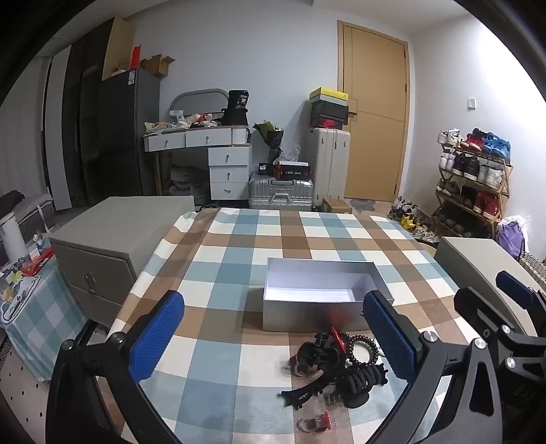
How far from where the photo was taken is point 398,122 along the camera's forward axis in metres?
1.854

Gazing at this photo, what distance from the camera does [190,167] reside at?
189.9 cm

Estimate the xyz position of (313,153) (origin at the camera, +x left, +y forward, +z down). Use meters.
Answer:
(-0.343, 1.695, -0.691)

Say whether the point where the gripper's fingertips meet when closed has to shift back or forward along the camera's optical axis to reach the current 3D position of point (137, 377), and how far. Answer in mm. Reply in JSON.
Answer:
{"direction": "back", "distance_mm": 81}

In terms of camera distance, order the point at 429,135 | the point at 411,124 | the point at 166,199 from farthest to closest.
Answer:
the point at 411,124 > the point at 429,135 > the point at 166,199

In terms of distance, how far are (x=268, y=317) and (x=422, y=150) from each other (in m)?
2.473

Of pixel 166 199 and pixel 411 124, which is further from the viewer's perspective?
pixel 411 124

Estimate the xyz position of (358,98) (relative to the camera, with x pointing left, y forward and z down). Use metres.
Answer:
(-0.900, 1.766, -1.439)

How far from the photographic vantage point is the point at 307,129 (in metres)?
1.946

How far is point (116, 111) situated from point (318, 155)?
191.2cm

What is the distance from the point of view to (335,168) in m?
1.634

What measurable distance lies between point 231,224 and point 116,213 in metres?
0.379

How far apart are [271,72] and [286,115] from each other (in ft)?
1.631

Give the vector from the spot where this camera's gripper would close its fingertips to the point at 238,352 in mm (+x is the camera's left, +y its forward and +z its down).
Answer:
(46, 112, 122)

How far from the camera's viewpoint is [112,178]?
5.234 feet

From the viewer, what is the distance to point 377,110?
1.816 m

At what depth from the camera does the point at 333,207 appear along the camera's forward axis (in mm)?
1525

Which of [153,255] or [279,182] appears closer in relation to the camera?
[153,255]

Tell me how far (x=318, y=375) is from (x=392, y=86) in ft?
8.760

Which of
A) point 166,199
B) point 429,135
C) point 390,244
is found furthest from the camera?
point 429,135

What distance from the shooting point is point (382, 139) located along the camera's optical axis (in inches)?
77.61

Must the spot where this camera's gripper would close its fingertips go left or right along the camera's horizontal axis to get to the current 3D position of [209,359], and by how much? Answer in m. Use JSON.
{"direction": "left", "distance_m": 0.082}

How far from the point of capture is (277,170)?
4.858 ft

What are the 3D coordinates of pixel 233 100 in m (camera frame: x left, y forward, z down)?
(0.323, 1.447, -1.084)

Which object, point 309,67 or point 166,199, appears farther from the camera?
point 309,67

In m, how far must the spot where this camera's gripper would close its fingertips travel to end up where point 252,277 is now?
0.262

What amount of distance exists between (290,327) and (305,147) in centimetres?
203.6
